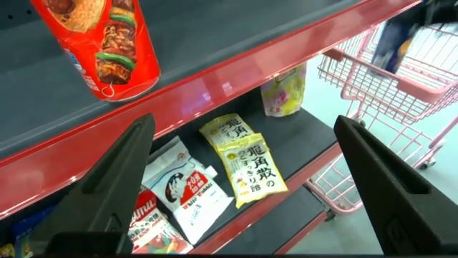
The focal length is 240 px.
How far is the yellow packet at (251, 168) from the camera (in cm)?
62.0
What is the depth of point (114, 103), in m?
0.206
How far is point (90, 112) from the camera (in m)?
0.198
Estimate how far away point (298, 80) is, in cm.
72.6
